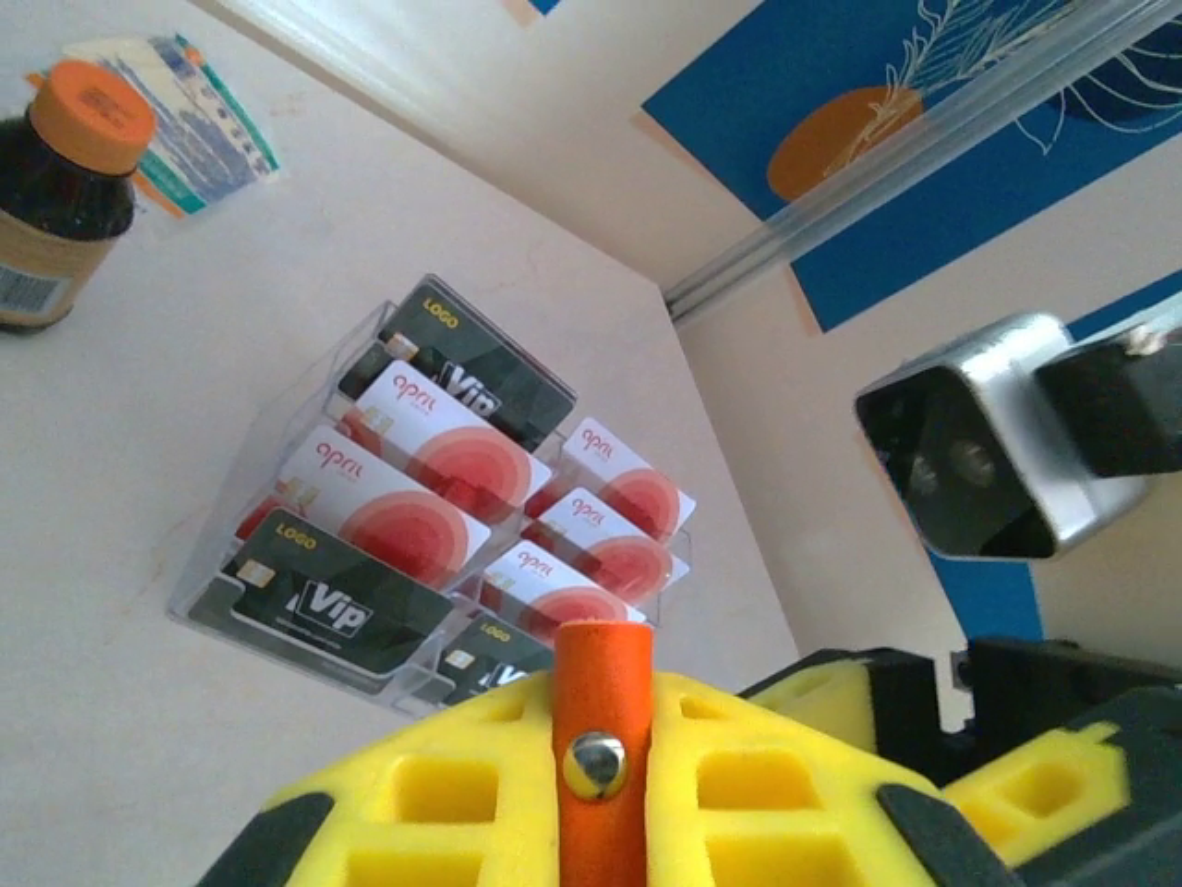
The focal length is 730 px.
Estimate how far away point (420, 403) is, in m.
0.283
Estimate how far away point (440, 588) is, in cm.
30.7
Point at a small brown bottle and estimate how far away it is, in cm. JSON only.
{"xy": [71, 156], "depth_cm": 21.3}
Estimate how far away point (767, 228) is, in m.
0.818
